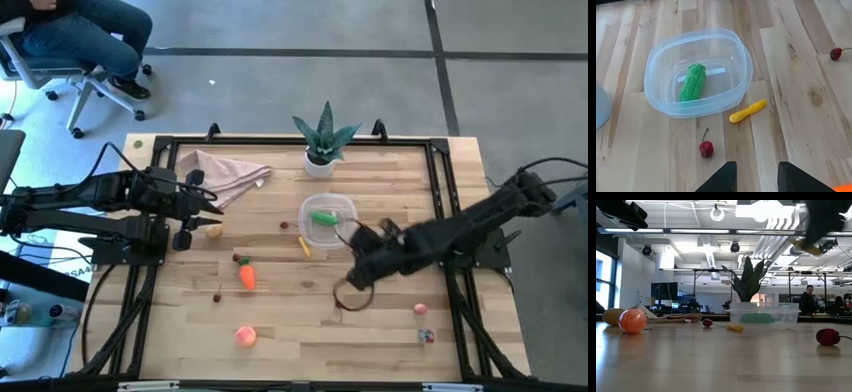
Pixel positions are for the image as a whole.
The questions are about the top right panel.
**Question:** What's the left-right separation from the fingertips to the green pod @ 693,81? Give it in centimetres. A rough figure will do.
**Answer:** 9 to the left

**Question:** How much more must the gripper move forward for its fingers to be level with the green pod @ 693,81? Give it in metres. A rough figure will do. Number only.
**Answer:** 0.34

